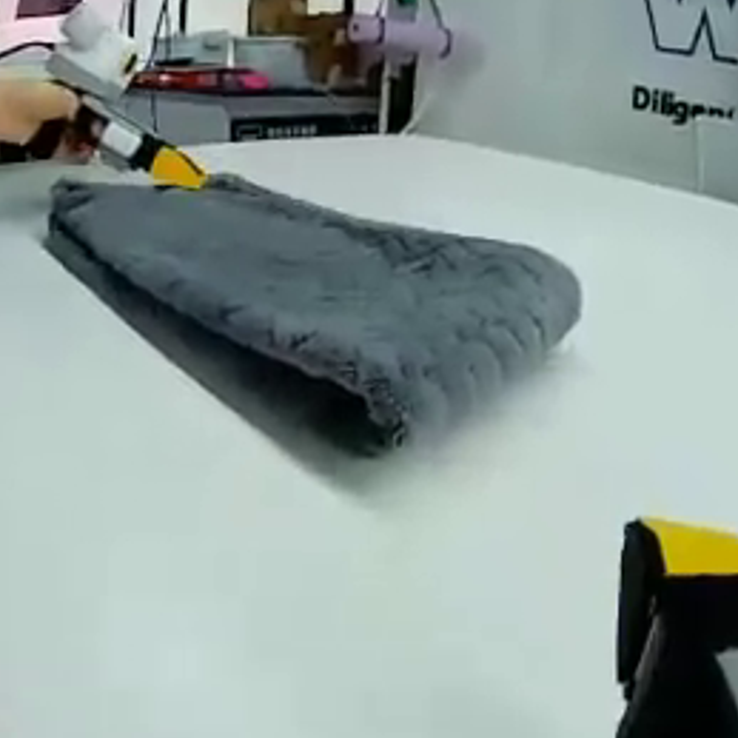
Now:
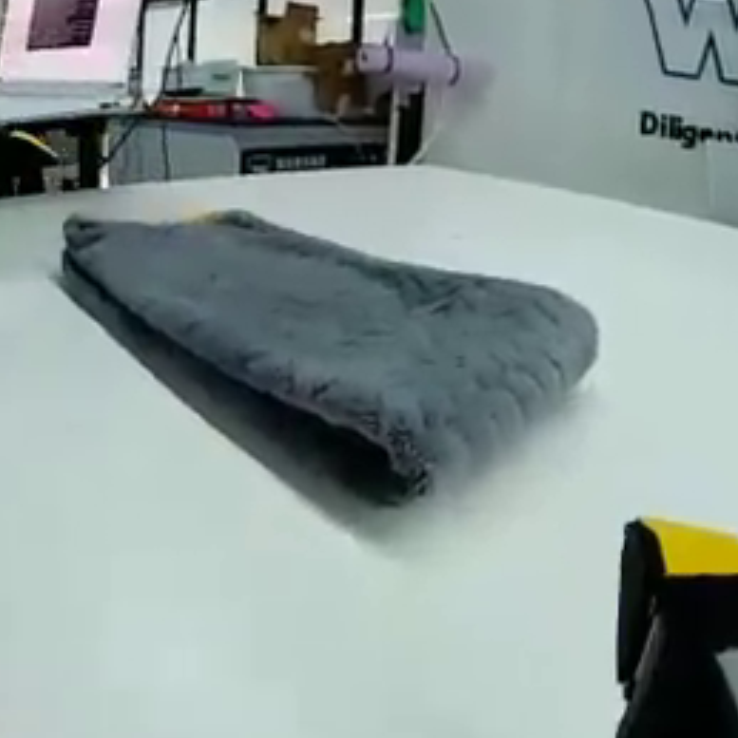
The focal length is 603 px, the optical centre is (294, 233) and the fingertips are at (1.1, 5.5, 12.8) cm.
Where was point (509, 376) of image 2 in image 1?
[488, 331]
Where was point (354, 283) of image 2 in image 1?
[339, 243]
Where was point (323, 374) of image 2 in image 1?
[302, 327]
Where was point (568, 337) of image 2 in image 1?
[550, 296]
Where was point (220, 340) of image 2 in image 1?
[202, 296]
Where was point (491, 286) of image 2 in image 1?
[474, 245]
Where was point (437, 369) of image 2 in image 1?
[417, 323]
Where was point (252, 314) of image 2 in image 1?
[235, 272]
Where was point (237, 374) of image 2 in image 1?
[218, 328]
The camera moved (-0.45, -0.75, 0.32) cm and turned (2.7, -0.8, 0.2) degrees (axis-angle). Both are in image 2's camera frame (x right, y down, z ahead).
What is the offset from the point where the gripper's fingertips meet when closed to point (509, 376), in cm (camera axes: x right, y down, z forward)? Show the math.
Match in image 1: (488, 331)
Lens distortion: too large to triangulate
Depth by eye ≈ 23.7 cm
Right of the camera ≈ 9.0 cm
Down from the camera ≈ 6.1 cm
Offset = (right, down, depth) − fingertips = (9.0, 6.1, 23.7) − (1.1, 5.5, 12.8) = (7.9, 0.6, 10.9) cm
Between the fingers? no
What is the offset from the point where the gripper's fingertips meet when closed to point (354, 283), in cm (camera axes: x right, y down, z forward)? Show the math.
Match in image 1: (339, 243)
Lens distortion: small
With the camera's turn undone = (339, 243) rotated by (-2.7, 0.8, -0.2) degrees = (348, 271)
Shift in y = 271 − 283 = -12 px
Pixels from centre = 271 − 233 = 38 px
Depth = (focal length × move down − pixels from centre × move ahead) ÷ shift = (603 × (-0.75) − 38 × 0.32) ÷ (-12) = (-452.25 − 12.16) ÷ (-12) = -464.41 ÷ (-12) = 38.7 cm
Right of the camera = (x − centre x) × depth ÷ focal length = (354 − 294) × 38.7 ÷ 603 = 3.9 cm
Down from the camera = (y − centre y) × depth ÷ focal length = (283 − 233) × 38.7 ÷ 603 = 3.2 cm
Offset = (right, down, depth) − fingertips = (3.9, 3.2, 38.7) − (1.1, 5.5, 12.8) = (2.8, -2.3, 25.9) cm
Between the fingers? no
